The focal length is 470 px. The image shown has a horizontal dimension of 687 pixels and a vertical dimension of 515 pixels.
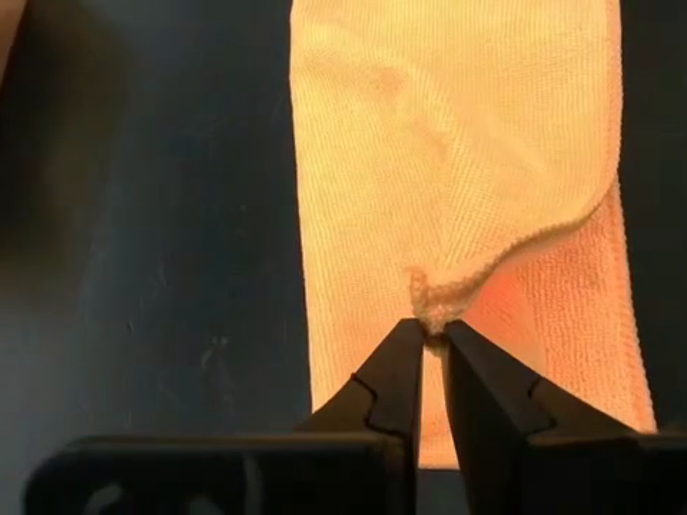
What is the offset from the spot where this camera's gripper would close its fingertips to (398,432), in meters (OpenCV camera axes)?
(-0.014, 0.002, -0.051)

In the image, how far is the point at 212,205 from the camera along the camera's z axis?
0.237 metres

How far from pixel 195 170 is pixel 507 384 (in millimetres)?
213

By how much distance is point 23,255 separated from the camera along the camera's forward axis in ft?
0.899

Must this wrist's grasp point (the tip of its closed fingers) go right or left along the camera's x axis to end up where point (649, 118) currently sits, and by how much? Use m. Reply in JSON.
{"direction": "right", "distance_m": 0.100}

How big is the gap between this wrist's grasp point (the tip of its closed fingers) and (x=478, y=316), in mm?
54

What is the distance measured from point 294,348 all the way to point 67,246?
0.486 feet

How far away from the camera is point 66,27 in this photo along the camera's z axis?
1.036 ft

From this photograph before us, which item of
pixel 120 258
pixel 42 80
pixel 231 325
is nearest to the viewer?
pixel 231 325

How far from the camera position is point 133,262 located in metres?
0.245

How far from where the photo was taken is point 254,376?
0.670ft

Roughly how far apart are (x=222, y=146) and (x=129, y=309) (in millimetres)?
93

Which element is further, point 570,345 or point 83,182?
point 83,182

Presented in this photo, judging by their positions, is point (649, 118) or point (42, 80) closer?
point (649, 118)

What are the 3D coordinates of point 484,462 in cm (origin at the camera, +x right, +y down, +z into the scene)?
(2.3, 3.3, 7.2)

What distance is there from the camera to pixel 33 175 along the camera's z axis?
0.289 m

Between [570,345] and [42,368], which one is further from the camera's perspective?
[42,368]

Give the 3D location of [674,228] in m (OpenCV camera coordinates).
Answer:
(0.122, -0.011, 0.159)

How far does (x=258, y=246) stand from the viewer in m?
0.221

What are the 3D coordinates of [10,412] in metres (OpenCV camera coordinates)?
(-0.166, 0.078, 0.247)

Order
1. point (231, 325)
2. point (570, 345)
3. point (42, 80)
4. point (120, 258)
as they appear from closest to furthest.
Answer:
point (570, 345), point (231, 325), point (120, 258), point (42, 80)

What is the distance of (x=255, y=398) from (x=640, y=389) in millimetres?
149

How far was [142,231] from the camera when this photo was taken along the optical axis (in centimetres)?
24.8

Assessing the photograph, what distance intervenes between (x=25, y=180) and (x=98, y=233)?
0.073 m

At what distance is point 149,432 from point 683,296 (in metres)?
0.226

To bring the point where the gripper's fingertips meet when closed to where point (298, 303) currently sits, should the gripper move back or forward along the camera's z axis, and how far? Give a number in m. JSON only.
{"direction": "forward", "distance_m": 0.098}

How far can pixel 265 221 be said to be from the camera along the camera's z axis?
0.733ft
